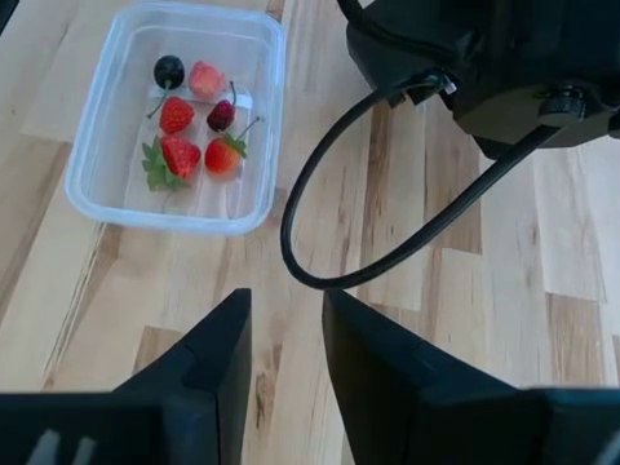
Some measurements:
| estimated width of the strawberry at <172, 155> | 4.1cm |
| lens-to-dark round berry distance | 31.8cm |
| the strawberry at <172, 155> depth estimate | 29.1cm |
